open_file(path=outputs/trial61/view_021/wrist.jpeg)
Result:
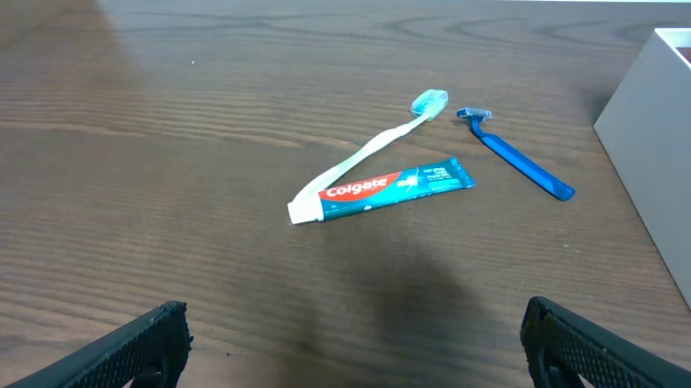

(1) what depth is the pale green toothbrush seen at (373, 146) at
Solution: That's 30.9 centimetres.
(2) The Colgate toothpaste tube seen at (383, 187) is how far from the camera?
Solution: Close to 26.7 centimetres.
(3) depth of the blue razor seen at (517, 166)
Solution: 28.9 centimetres.
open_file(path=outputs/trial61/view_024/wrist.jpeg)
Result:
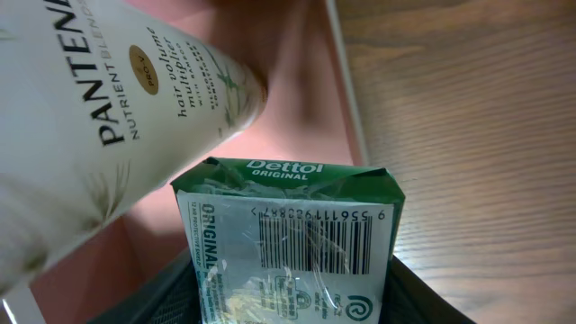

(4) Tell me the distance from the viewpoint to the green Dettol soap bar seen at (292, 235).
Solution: About 6.8 centimetres.
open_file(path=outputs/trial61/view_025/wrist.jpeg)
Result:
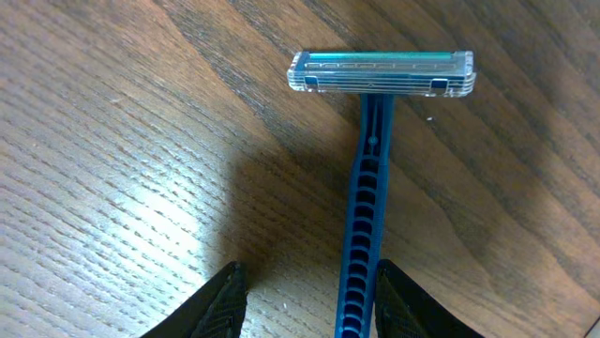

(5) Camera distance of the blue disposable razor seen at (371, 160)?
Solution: Estimated at 9.1 centimetres.
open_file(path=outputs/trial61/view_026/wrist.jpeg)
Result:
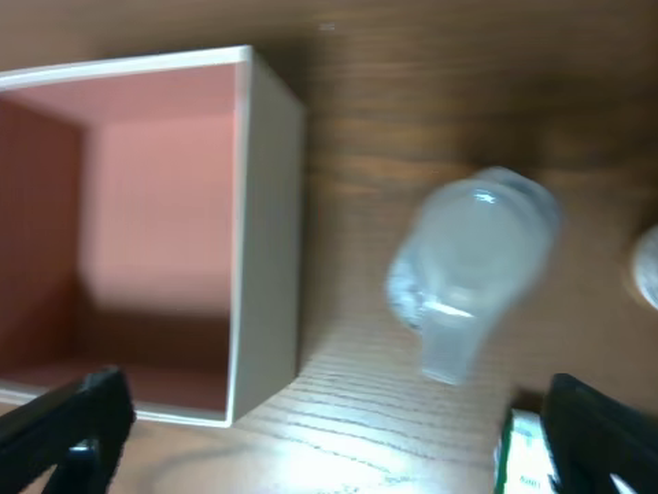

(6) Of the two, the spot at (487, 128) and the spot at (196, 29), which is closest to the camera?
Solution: The spot at (487, 128) is nearer.
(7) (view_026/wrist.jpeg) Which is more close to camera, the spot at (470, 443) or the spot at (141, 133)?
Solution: The spot at (470, 443), it seems.
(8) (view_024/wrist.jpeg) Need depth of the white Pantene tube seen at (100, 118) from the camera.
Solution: 5.9 centimetres.
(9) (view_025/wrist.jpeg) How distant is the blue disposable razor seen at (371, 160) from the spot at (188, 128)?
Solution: Around 5.5 centimetres, point to point.
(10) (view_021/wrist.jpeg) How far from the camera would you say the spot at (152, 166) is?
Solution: The depth is 31.2 centimetres.
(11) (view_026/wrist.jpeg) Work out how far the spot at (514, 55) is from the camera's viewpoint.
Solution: Around 27.6 centimetres.
